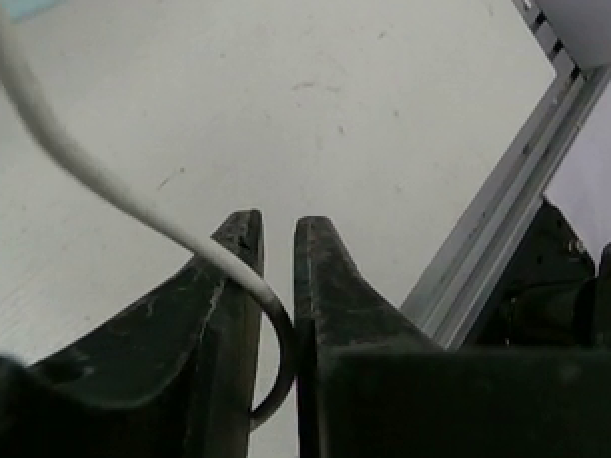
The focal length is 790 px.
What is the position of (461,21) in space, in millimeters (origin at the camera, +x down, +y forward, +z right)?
(-155, 573, 116)

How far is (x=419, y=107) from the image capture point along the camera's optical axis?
0.530 meters

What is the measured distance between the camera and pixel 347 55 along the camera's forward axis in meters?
0.495

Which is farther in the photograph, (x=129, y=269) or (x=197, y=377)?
(x=129, y=269)

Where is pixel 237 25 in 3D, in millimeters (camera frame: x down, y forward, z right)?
(-118, 445, -39)

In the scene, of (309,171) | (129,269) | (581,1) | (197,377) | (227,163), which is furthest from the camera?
(581,1)

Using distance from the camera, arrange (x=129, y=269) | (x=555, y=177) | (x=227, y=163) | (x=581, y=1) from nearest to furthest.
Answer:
(x=129, y=269) < (x=227, y=163) < (x=555, y=177) < (x=581, y=1)

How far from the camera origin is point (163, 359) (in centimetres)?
8.1

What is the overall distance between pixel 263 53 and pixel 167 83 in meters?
0.070

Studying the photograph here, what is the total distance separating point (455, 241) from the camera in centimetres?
53.5

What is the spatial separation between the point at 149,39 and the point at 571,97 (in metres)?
0.415

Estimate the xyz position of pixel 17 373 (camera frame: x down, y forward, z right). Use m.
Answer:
(0.006, 0.035, -0.013)

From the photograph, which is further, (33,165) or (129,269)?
(129,269)

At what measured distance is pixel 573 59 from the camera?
0.713 metres

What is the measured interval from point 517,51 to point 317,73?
0.699 ft

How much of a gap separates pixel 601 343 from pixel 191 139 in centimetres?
25.9

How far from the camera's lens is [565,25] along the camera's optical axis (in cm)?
69.3

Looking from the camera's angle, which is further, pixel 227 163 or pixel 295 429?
pixel 227 163

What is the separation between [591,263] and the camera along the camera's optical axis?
60.8 centimetres

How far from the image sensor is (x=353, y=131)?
0.489m

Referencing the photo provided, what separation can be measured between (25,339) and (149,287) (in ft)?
0.211

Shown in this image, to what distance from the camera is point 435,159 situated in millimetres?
532

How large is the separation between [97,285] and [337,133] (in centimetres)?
18.0
